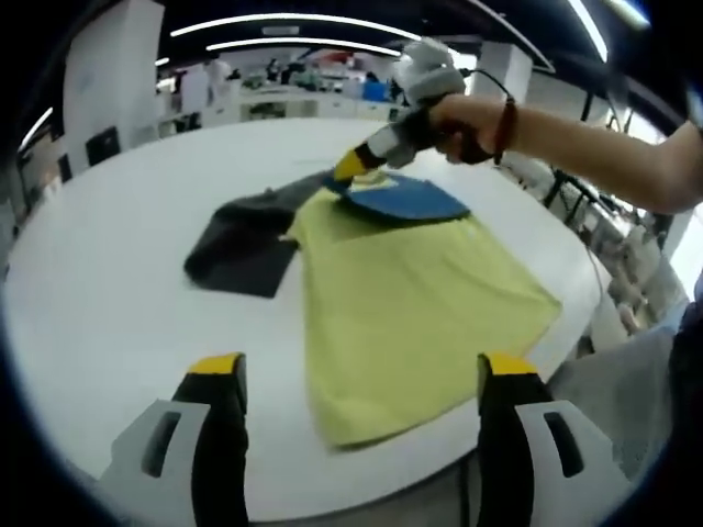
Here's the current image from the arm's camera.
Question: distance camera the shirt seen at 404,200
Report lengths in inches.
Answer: 15.5 inches from the camera.

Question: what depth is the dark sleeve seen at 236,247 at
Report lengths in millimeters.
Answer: The camera is 248 millimeters from the dark sleeve seen at 236,247.

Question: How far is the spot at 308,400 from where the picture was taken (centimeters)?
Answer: Looks like 15.1 centimeters.

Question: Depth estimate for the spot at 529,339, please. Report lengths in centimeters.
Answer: I'd say 21.3 centimeters.

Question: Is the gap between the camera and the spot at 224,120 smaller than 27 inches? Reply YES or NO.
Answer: NO.

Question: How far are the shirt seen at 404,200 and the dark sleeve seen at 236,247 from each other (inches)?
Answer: Close to 11.0 inches.

